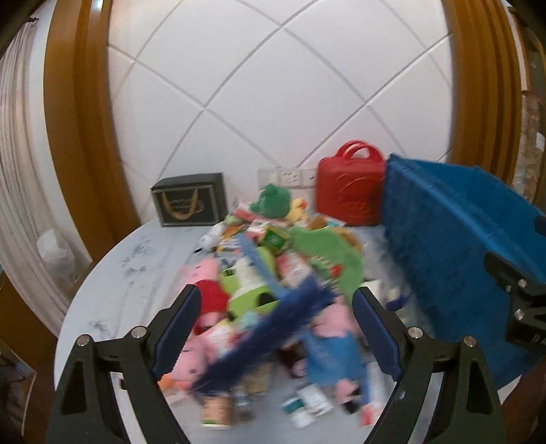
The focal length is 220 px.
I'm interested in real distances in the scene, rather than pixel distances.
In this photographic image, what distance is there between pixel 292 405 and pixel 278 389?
53mm

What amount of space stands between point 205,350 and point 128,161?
0.868 m

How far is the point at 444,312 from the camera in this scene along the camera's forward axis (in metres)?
0.283

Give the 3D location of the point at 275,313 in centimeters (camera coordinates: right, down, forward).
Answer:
(0.4, 14.1, 31.2)

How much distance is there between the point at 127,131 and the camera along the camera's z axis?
2.355 ft

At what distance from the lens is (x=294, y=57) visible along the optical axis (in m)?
0.590

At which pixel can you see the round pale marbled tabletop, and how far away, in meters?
[128,273], 0.587 meters

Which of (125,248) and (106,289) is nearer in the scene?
(106,289)

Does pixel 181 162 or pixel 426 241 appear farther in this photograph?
pixel 181 162

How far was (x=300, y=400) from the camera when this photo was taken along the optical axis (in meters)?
0.269

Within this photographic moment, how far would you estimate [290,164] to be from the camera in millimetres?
800

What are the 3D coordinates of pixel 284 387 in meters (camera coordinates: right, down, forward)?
(0.020, 0.301, 0.309)

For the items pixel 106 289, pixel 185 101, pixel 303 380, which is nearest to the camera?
pixel 303 380

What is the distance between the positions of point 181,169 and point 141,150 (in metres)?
0.213

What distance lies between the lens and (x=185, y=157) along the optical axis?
79.0 cm

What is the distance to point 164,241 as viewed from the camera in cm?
73.3

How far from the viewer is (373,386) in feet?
0.895

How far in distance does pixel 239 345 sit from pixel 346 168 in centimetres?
57.2
